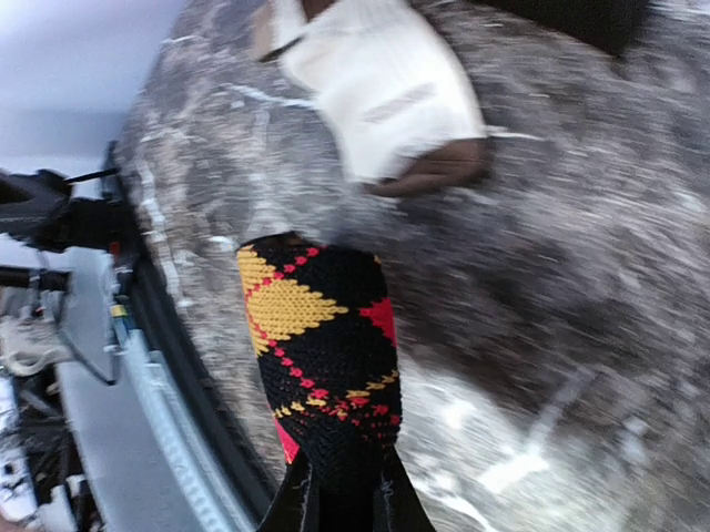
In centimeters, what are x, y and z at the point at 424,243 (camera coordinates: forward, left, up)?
(17.4, -3.7, 1.1)

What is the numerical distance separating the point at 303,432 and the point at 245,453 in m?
0.197

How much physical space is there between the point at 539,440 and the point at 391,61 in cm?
19.4

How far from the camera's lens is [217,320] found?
0.884 feet

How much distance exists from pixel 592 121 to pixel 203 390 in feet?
1.006

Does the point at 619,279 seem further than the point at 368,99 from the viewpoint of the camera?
No

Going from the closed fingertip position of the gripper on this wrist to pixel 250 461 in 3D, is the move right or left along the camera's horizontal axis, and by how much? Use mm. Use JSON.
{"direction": "left", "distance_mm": 66}

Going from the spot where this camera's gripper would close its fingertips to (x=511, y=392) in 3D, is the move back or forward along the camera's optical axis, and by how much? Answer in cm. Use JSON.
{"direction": "forward", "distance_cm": 4.8}

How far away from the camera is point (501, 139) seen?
0.506ft

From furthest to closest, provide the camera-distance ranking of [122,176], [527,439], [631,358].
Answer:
[122,176]
[527,439]
[631,358]

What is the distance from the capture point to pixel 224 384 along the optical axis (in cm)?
25.9

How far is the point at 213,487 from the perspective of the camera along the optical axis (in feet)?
0.839

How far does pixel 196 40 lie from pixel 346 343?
0.445 metres

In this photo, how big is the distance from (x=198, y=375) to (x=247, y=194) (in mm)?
149

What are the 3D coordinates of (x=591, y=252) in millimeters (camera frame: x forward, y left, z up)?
(127, -97, 6)

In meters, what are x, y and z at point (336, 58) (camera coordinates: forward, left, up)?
(0.201, 0.005, 0.123)

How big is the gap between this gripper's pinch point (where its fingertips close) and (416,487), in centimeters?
9.4

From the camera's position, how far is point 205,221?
0.969 feet

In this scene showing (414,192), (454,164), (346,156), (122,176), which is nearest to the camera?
(454,164)

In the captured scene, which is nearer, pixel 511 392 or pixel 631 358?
pixel 631 358

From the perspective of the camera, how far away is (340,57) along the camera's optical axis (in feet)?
0.656

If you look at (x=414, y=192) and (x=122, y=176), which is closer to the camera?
(x=414, y=192)

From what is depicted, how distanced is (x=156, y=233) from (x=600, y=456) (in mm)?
395

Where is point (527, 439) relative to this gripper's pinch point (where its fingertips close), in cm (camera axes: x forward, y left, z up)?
(4.0, -7.5, -2.0)

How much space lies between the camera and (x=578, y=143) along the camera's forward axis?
13.2 cm

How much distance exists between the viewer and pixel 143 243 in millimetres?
378

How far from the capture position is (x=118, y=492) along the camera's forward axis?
1.325 ft
